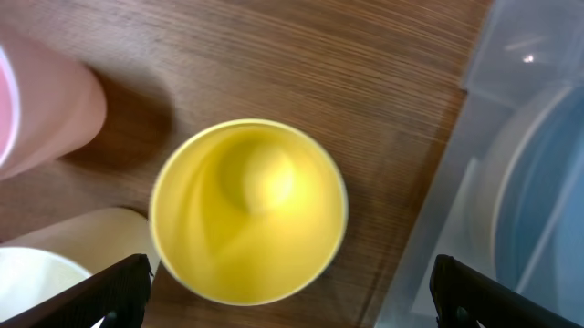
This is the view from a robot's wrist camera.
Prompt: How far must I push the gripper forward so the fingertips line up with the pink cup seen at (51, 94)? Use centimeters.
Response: 5.0

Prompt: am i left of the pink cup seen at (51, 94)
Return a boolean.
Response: False

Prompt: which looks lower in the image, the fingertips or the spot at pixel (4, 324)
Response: The spot at pixel (4, 324)

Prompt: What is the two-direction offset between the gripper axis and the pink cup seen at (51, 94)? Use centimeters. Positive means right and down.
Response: -9.8, -4.5

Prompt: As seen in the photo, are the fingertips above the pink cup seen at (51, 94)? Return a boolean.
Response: False

